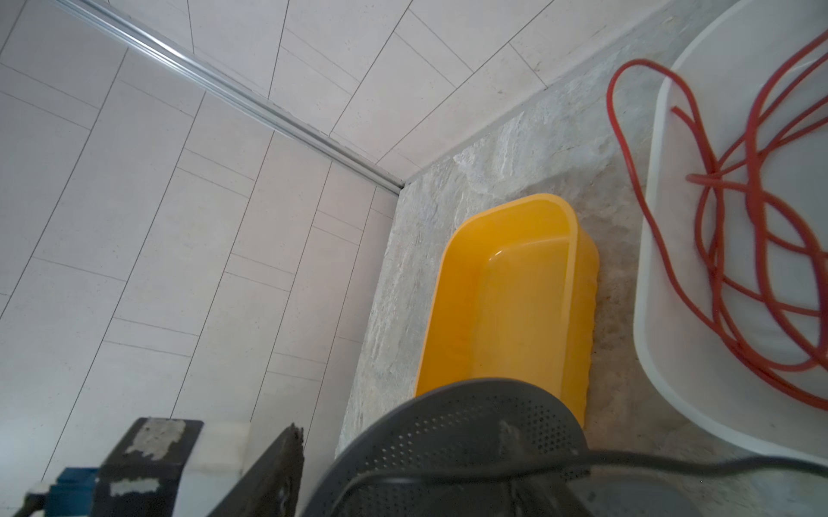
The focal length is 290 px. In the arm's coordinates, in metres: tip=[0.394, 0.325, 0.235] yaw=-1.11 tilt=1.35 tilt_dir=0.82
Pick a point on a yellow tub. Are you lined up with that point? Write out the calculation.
Yellow tub: pixel (513, 307)
Where the gripper would land if lowered straight down: (673, 484)
Gap right in the image ≈ -0.067 m
Gap up in the image ≈ 0.159 m
Image right, in the arm's axes = (cos(yaw), sin(yaw)) = (cos(-1.11), sin(-1.11)) = (0.445, -0.896)
Image up, in the arm's axes = (-sin(yaw), cos(yaw)) = (0.896, 0.445)
Move = gap right × image right + gap up × image up = -0.067 × (0.445, -0.896) + 0.159 × (0.896, 0.445) = (0.113, 0.131) m
New position = tip + move = (0.394, 0.325) + (0.113, 0.131) = (0.507, 0.456) m
Length of the move = √(0.113² + 0.131²) = 0.173 m
Lined up (within 0.02 m)? 0.173 ≥ 0.02, so no
